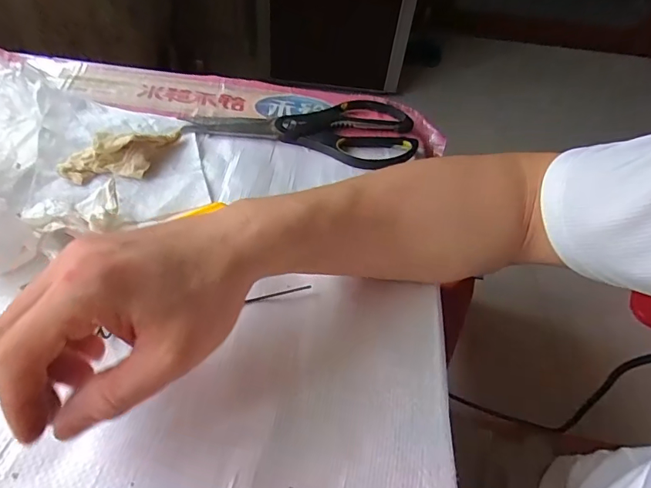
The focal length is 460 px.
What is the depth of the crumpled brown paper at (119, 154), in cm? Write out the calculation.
Edges: (57, 170), (181, 133)
True size across the line of sight ~ 10.8 cm
Size in pixels = sqrt((181 - 57)**2 + (170 - 133)**2) = 129 px
Distance = focal length * true size / size in pixels = 460 * 10.8 / 129 = 38.5 cm
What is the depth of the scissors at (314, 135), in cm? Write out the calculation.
Edges: (193, 119), (406, 161)
True size across the line of sight ~ 21.1 cm
Size in pixels = sqrt((406 - 193)**2 + (161 - 119)**2) = 217 px
Distance = focal length * true size / size in pixels = 460 * 21.1 / 217 = 44.7 cm
